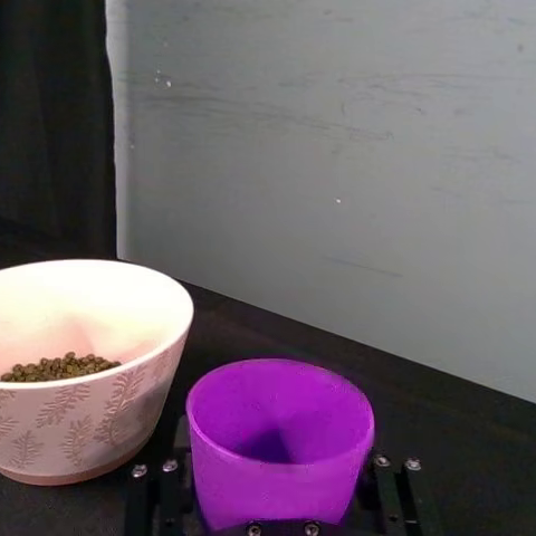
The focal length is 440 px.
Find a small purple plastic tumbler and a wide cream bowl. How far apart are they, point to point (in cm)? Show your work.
Small purple plastic tumbler: pixel (283, 429), depth ≈ 15.8 cm
Wide cream bowl: pixel (55, 432), depth ≈ 18.5 cm
Difference across the image ≈ 9.4 cm
Depth difference = 18.5 - 15.8 = 2.7 cm
Distance = sqrt(difference across the image^2 + depth difference^2) = sqrt(9.4^2 + 2.7^2) = 9.8 cm
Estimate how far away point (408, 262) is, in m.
0.632
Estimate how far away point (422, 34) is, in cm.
53.3
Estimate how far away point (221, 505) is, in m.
0.121
